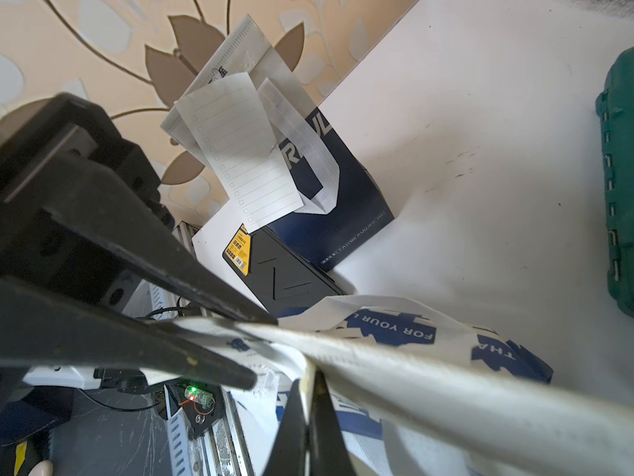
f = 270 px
Q: I'm curious how wide the lined receipt at (221, 112) is. Give it in inches. Answer in JSON.
A: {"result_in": 2.6}
Q: Give me the range from the camera to the lined receipt at (221, 112). Give it in inches. Answer in JSON.
A: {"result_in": 9.4}
